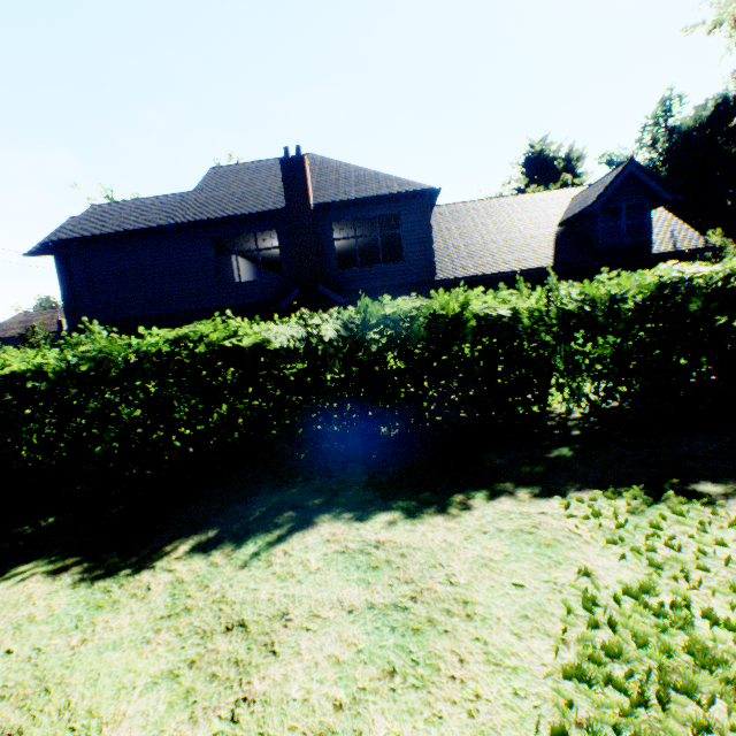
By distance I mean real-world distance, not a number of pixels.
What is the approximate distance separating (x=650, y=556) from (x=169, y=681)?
369 centimetres

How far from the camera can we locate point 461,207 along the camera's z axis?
18.9 meters

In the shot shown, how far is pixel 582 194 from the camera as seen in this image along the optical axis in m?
16.4

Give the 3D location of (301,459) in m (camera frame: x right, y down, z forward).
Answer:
(-1.02, 1.40, 5.65)

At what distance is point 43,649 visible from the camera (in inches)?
115

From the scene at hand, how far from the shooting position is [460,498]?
13.2 ft

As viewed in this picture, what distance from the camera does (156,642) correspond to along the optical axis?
2873 millimetres

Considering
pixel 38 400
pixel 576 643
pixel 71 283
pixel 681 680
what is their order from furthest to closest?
pixel 71 283 > pixel 38 400 > pixel 576 643 > pixel 681 680

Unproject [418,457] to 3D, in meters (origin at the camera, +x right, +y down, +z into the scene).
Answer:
(0.74, 1.31, 5.43)

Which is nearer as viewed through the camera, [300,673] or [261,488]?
[300,673]

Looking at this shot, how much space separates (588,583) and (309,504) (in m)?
2.82

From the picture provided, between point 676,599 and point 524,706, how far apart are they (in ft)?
4.37

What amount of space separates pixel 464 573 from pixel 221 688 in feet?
5.90

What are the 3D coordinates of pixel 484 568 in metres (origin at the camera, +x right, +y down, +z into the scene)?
(0.91, 1.57, 2.87)

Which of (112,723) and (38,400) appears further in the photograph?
(38,400)

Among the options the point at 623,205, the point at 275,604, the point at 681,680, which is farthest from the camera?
the point at 623,205

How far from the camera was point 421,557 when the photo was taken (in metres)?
3.10

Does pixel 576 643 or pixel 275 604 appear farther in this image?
pixel 275 604

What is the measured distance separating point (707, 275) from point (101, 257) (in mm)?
19267

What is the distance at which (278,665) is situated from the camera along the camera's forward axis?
2.36 m

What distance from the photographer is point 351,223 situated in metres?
16.9

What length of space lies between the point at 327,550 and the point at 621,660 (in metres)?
2.24

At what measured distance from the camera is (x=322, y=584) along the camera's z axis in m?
2.98
